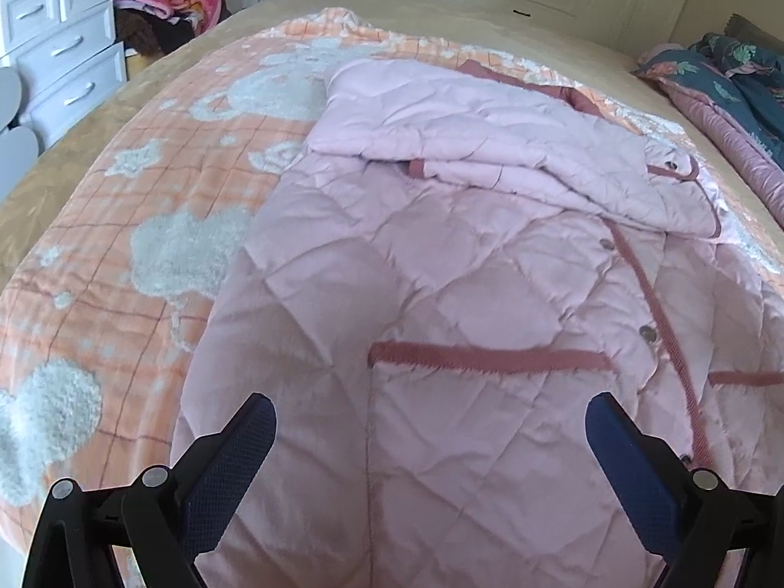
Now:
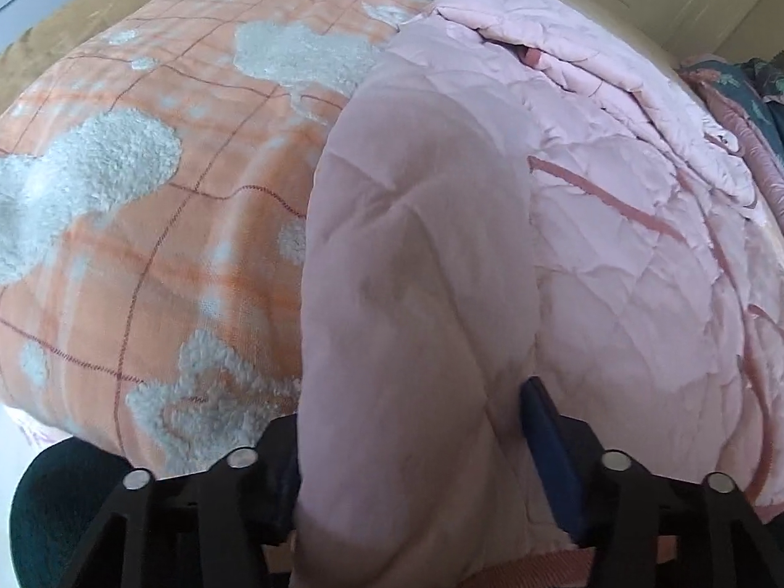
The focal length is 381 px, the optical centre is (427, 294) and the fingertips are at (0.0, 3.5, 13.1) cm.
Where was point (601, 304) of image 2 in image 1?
[441, 502]
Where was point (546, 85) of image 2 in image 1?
[431, 203]
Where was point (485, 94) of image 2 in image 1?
[322, 284]
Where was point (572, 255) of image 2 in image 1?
[409, 456]
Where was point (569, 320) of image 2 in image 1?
[400, 528]
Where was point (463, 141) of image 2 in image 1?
[277, 379]
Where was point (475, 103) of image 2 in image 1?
[308, 305]
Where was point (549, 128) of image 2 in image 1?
[415, 279]
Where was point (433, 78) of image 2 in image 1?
[272, 280]
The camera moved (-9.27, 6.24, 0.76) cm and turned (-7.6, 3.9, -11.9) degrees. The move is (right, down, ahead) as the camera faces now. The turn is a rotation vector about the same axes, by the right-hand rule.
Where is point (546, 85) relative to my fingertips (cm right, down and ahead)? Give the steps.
Match in image 1: (431, 203)
Lens distortion: too large to triangulate
Estimated depth ≈ 25.7 cm
Right of the camera ≈ 9.4 cm
Down from the camera ≈ -16.5 cm
Offset = (right, down, depth) − fingertips = (9.4, -16.5, 25.7) − (0.0, 3.5, 13.1) = (9.4, -20.0, 12.6) cm
If I closed now, would that point be between the fingertips? no
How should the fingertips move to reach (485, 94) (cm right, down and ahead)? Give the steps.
Match in image 1: (322, 284)
Lens distortion: noticeable, but triangulation still works here
Corrected for the turn = (322, 284) rotated by (7.6, -3.9, 11.9) degrees = (302, 207)
Shift in x = 302 − 485 = -183 px
Pixels from centre = 302 − 427 = -125 px
Depth = (focal length × move right − pixels from centre × move ahead) / shift = (381 × (-9.27) − (-125) × 0.76) / (-183) = (-3531.87 − (-95)) / (-183) = -3436.87 / (-183) = 18.8 cm
Right of the camera ≈ 3.2 cm
Down from the camera ≈ -11.1 cm
Offset = (right, down, depth) − fingertips = (3.2, -11.1, 18.8) − (0.0, 3.5, 13.1) = (3.2, -14.6, 5.7) cm
If I closed now, would that point be between the fingertips? no
